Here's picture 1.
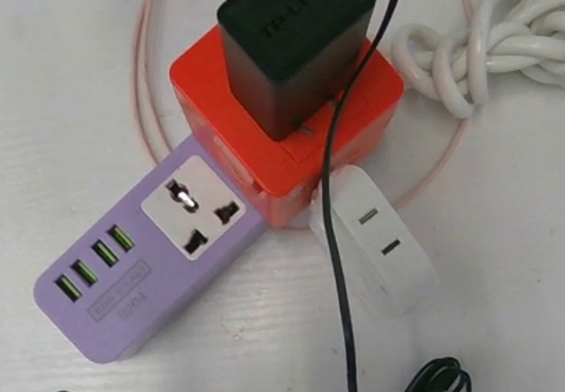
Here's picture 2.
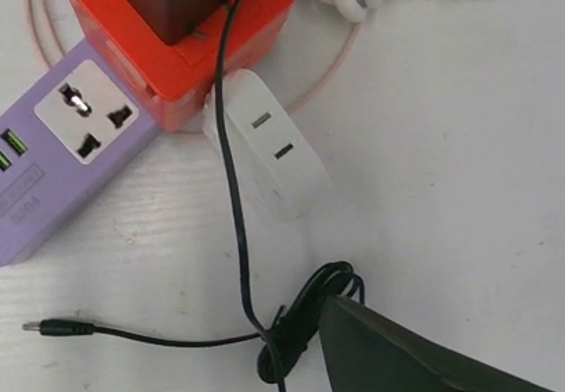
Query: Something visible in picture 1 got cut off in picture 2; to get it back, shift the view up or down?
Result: up
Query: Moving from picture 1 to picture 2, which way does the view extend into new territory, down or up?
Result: down
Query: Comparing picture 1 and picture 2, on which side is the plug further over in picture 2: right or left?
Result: left
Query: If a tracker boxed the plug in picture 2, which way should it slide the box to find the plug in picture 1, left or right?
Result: right
